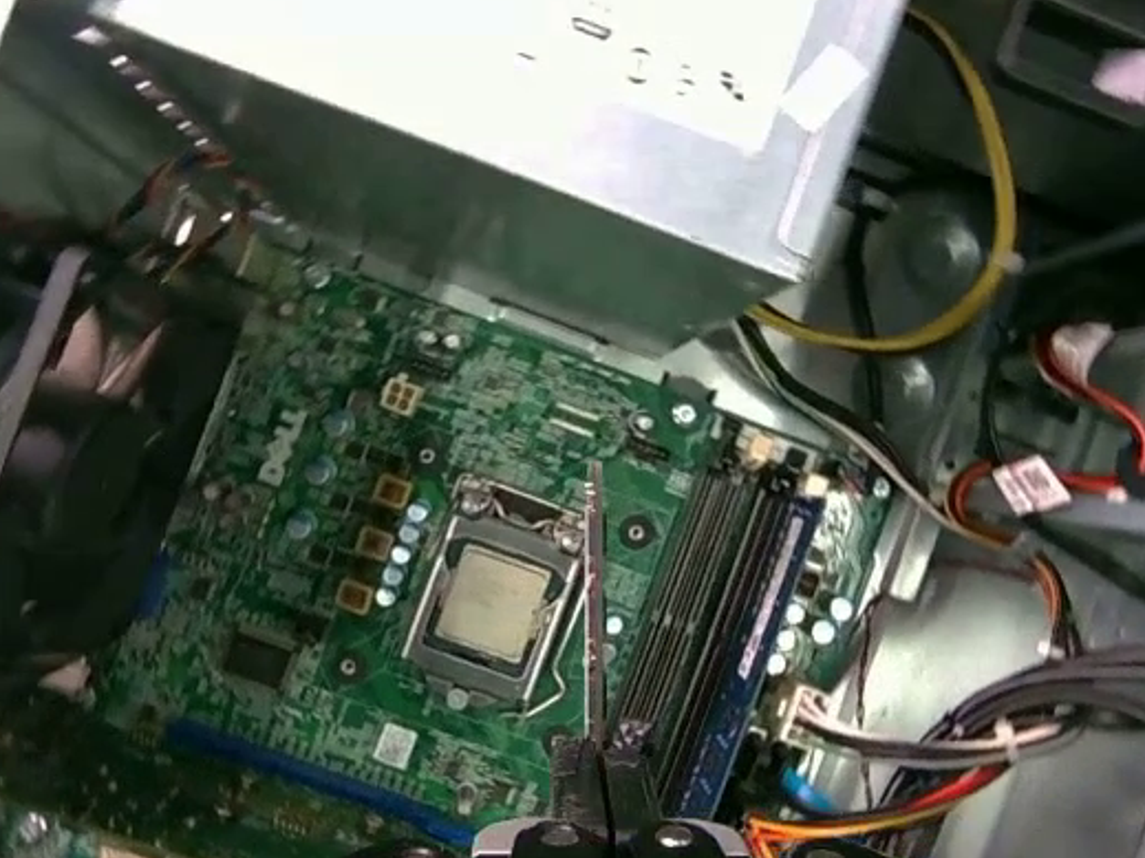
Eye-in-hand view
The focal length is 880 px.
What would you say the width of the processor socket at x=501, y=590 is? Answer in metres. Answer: 0.046 metres
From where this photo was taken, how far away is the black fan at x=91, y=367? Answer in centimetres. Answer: 19.0 centimetres
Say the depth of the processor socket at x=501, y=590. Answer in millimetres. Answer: 290 millimetres
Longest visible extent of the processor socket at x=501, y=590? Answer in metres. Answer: 0.068 metres
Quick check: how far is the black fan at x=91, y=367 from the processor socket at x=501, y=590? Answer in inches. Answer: 5.8 inches
